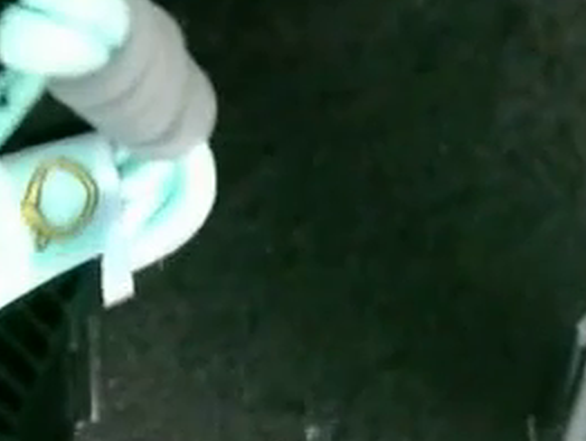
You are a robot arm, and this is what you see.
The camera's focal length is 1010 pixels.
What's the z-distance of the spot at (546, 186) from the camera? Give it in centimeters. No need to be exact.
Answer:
17 cm
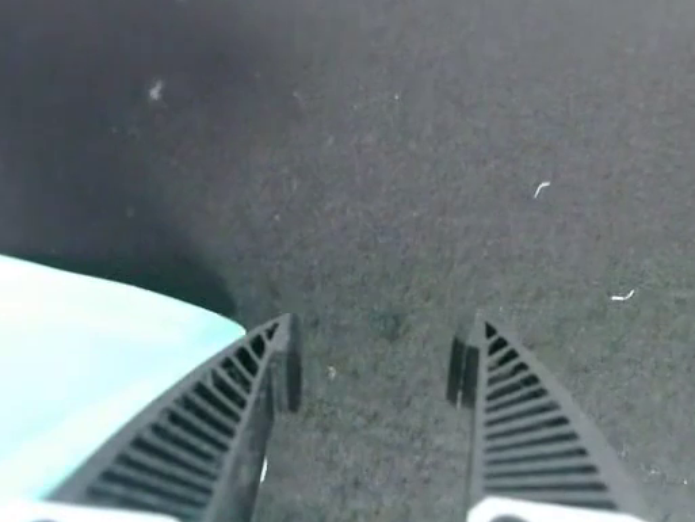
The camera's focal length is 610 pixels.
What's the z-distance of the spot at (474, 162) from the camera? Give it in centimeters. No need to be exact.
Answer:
26 cm
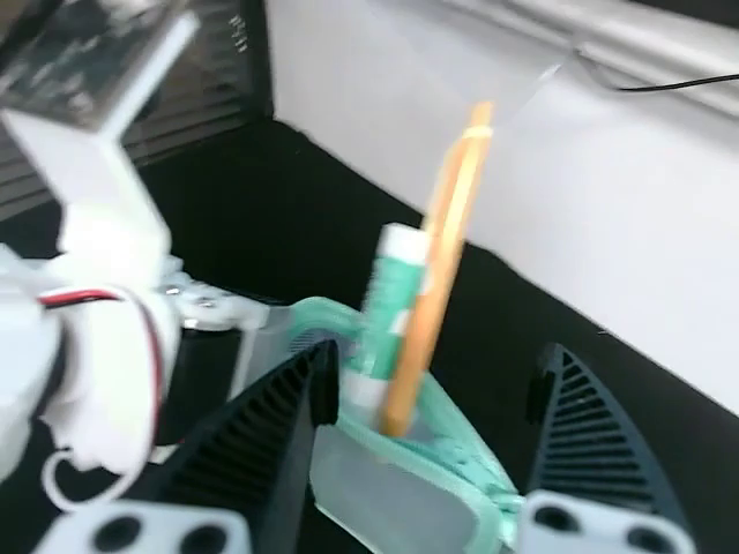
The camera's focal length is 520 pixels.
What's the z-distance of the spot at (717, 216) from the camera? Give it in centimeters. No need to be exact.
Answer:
40 cm
